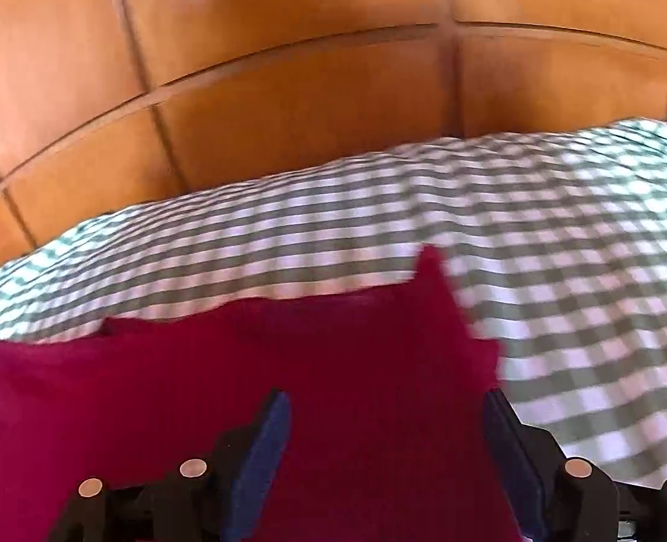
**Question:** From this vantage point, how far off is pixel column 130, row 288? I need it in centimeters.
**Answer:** 31.2

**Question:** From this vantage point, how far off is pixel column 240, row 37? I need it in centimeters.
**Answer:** 38.2

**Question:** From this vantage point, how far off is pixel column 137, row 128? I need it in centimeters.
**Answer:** 45.3

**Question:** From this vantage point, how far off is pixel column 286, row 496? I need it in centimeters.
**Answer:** 14.1

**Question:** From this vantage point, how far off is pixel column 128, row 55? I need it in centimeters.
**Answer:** 38.4

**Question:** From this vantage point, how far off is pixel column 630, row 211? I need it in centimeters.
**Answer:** 25.6

